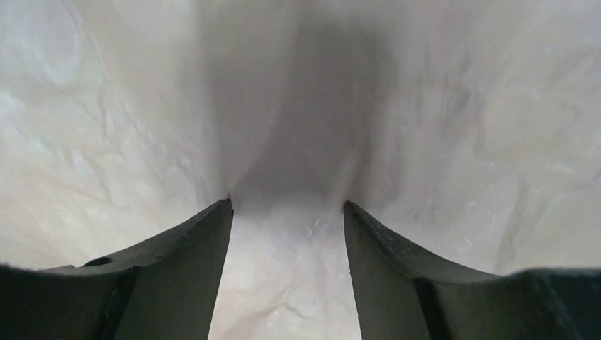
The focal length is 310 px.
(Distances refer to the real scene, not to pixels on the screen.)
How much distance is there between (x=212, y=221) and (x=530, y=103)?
13.0 cm

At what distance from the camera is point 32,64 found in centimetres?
10.8

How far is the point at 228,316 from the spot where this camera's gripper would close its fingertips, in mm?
87

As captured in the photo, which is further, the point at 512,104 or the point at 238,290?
the point at 238,290

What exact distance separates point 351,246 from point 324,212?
0.066 feet

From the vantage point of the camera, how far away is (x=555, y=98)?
113mm

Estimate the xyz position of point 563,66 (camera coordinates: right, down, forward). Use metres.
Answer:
(0.095, -0.038, 0.109)

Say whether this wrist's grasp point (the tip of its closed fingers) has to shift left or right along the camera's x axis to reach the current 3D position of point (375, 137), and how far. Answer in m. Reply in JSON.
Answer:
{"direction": "right", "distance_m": 0.037}

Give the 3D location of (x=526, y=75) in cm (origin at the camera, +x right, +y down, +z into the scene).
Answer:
(8.3, -3.5, 11.1)

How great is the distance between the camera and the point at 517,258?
0.472ft

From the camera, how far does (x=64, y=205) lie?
0.144 m

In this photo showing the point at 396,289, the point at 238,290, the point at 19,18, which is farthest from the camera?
the point at 238,290

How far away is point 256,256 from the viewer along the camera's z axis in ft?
0.520

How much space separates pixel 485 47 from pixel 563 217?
0.085 m

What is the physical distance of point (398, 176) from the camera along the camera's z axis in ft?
0.432

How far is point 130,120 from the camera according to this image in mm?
122

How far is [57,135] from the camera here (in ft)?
0.404

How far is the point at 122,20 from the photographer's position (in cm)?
11.0

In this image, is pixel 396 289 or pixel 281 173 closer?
pixel 396 289

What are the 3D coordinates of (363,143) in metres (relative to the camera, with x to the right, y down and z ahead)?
(0.027, -0.012, 0.129)

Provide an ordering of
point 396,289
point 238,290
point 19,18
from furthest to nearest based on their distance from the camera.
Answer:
point 238,290 → point 19,18 → point 396,289

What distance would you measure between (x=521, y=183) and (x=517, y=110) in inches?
1.28

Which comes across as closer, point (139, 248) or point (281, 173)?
point (139, 248)

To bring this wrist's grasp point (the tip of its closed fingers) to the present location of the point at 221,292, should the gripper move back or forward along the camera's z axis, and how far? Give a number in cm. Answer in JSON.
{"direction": "forward", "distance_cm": 2.5}

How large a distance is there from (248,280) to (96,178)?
91 mm

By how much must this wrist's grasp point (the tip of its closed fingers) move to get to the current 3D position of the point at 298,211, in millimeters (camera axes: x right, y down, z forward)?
(6, 1, -6)

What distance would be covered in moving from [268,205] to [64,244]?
0.366ft
